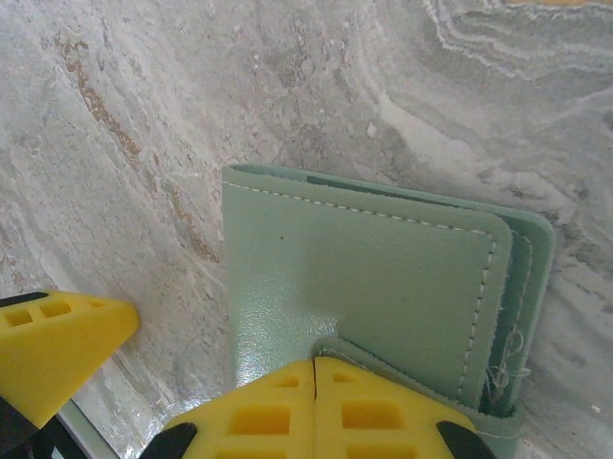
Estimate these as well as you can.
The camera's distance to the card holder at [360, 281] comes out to 8.4 cm.
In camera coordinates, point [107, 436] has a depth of 23.4 cm.
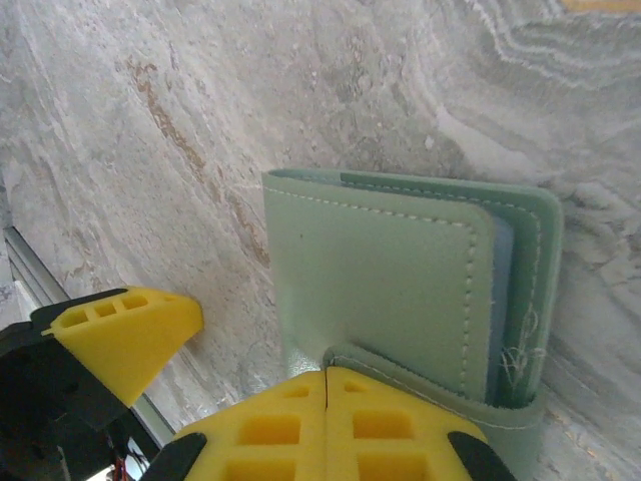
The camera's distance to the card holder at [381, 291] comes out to 8.3 cm.
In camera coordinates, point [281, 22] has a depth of 11.5 cm.
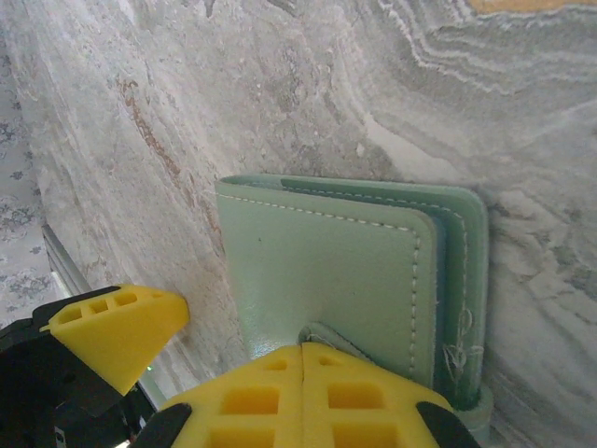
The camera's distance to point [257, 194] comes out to 9.6 cm.
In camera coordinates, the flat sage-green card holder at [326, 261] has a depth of 8.2 cm.
